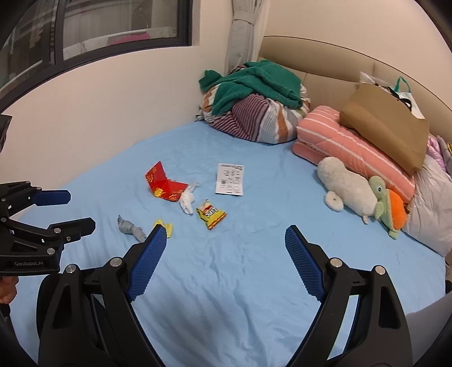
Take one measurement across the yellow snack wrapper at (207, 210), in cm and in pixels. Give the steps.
Physical size ≈ 7.0 cm
Edges: (201, 204), (218, 222)
Size in the image = √((218 − 201)² + (222 − 204)²) = 25 px
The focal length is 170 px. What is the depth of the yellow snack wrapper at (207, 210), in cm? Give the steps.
Depth = focal length × physical size / size in the image = 170 × 7.0 / 25 = 47.6 cm
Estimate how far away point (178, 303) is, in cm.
29.5
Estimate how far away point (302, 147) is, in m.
0.711
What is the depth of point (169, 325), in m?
0.254
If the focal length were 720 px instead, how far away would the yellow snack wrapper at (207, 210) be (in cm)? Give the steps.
Depth = focal length × physical size / size in the image = 720 × 7.0 / 25 = 201.6 cm
